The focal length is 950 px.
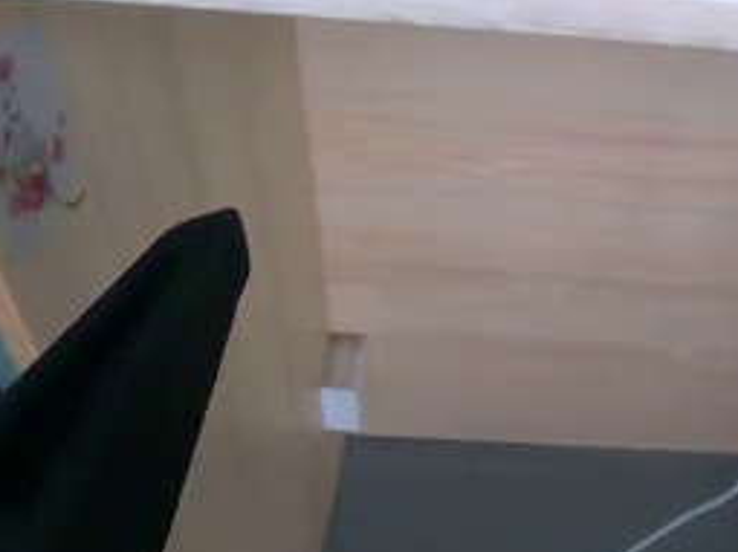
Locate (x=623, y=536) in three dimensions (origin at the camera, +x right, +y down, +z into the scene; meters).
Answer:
(0.307, 0.320, 1.123)

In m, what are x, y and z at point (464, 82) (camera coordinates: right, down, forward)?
(0.085, -0.169, 0.848)

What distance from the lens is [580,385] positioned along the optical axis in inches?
44.31

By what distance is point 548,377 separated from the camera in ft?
3.673

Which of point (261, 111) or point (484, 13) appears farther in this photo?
point (261, 111)

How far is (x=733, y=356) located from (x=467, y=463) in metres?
0.360

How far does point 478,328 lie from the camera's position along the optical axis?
107.5 cm

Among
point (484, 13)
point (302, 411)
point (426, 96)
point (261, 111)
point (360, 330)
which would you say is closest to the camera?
point (484, 13)

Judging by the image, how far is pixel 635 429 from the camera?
1172mm

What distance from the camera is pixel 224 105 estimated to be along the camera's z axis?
672mm

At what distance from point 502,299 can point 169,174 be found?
53.0 centimetres

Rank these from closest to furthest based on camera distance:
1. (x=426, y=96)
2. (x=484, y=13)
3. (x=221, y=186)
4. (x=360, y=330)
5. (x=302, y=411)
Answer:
(x=484, y=13), (x=221, y=186), (x=426, y=96), (x=302, y=411), (x=360, y=330)

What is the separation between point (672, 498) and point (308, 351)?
19.86 inches

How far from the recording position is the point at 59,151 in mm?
459

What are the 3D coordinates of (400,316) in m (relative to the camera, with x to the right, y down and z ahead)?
(0.037, 0.049, 1.074)

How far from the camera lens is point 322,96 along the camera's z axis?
2.876ft

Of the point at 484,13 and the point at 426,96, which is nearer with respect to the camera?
the point at 484,13

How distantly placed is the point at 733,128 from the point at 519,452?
21.00 inches

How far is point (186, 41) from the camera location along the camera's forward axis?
59.0 centimetres

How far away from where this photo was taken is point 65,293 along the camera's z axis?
1.608ft

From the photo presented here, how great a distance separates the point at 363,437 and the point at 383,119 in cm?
49.8

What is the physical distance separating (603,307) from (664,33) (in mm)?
792

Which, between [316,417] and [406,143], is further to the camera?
[316,417]
